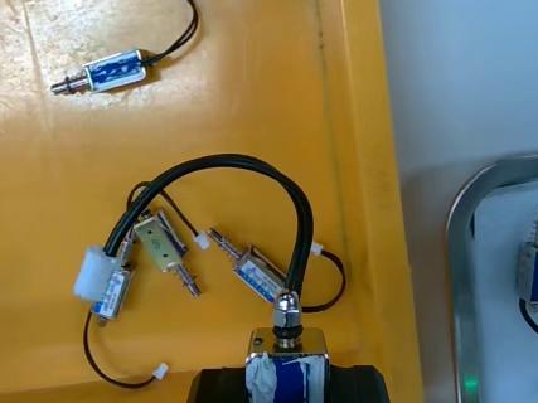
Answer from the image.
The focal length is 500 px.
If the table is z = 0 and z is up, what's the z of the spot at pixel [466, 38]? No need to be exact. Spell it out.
Zero centimetres
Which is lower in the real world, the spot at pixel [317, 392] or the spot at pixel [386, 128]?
The spot at pixel [386, 128]
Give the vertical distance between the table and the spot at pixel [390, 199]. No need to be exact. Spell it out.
Seven centimetres
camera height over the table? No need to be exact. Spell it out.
Twenty-seven centimetres
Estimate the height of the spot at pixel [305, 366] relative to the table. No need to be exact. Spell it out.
Eighteen centimetres
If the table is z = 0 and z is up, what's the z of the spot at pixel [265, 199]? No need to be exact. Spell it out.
Zero centimetres
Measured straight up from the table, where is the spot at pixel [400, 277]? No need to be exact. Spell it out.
Seven centimetres
